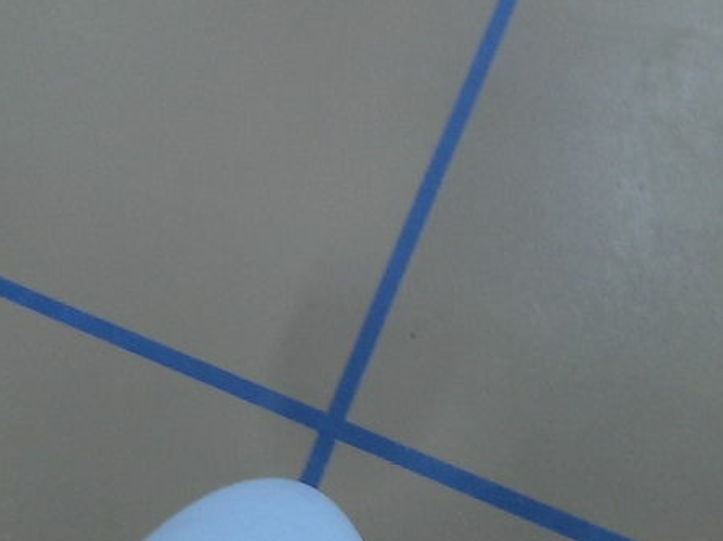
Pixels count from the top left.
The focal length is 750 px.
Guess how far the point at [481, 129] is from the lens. 41.2 cm
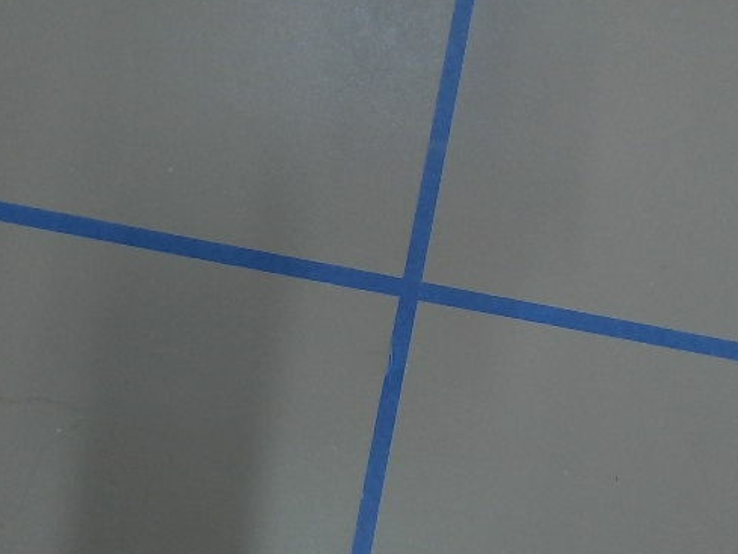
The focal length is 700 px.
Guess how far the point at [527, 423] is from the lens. 36.5 cm
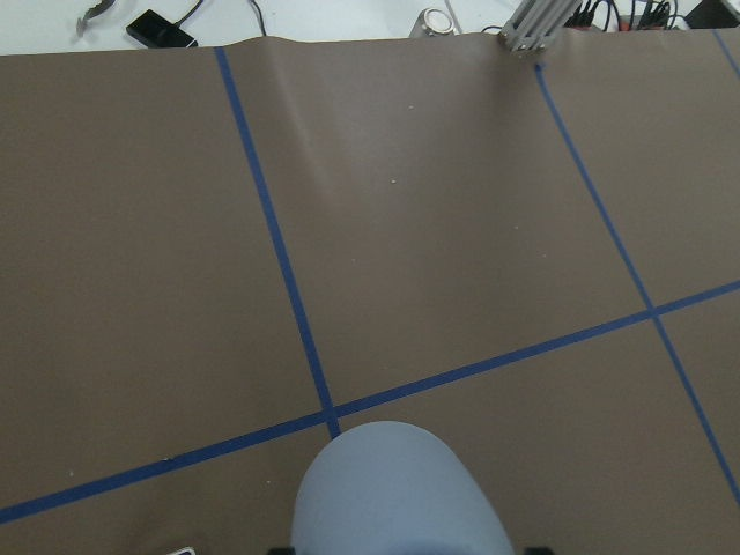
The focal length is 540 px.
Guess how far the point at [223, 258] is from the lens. 49.4 cm
